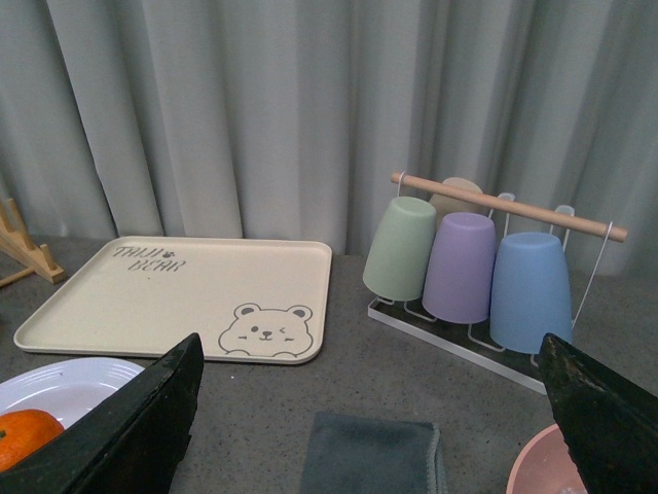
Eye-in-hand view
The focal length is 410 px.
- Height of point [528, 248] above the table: 0.16 meters
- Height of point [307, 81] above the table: 0.27 meters
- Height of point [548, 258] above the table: 0.15 meters
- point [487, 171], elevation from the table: 0.14 meters
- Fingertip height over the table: 0.28 meters
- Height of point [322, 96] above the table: 0.25 meters
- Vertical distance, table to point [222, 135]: 0.19 meters
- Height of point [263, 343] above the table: 0.00 meters
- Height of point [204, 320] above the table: 0.00 meters
